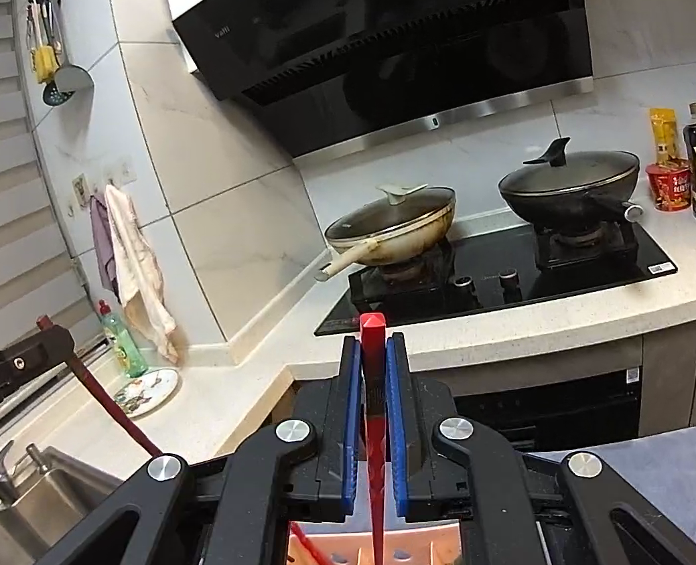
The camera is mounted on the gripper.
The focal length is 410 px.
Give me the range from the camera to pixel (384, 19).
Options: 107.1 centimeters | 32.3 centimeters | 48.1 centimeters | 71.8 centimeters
71.8 centimeters
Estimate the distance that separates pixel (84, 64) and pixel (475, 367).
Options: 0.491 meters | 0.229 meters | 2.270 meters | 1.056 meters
1.056 meters
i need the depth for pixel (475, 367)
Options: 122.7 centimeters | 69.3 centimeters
69.3 centimeters
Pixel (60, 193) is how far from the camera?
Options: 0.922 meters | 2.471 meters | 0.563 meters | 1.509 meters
0.922 meters
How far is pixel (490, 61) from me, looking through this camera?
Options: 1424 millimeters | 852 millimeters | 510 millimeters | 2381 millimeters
852 millimeters
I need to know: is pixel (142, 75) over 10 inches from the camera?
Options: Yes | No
Yes
